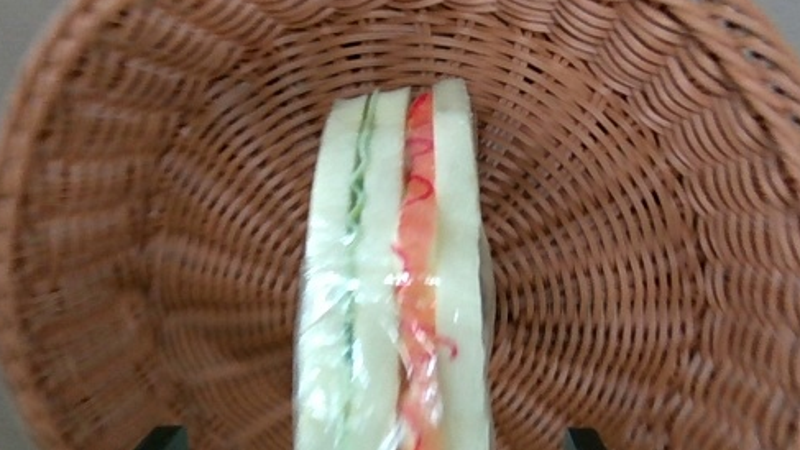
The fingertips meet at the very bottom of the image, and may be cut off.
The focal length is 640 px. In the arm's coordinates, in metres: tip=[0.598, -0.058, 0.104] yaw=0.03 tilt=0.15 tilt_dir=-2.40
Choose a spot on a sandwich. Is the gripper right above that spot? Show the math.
Sandwich: pixel (391, 357)
Spot straight below the gripper: (381, 437)
Offset right in the picture ≈ 0.003 m
Offset up in the picture ≈ 0.023 m
Picture right, in the arm's axes = (cos(yaw), sin(yaw)) = (cos(0.03), sin(0.03)) = (1.000, 0.030)
Picture up, in the arm's axes = (-sin(yaw), cos(yaw)) = (-0.030, 1.000)
Move = offset right × picture right + offset up × picture up = 0.003 × (1.000, 0.030) + 0.023 × (-0.030, 1.000) = (0.002, 0.023) m
New position = tip + move = (0.598, -0.058) + (0.002, 0.023) = (0.600, -0.035) m
Distance to move = √(0.002² + 0.023²) = 0.023 m
Lined up (within 0.02 m)? 0.023 ≥ 0.02, so no
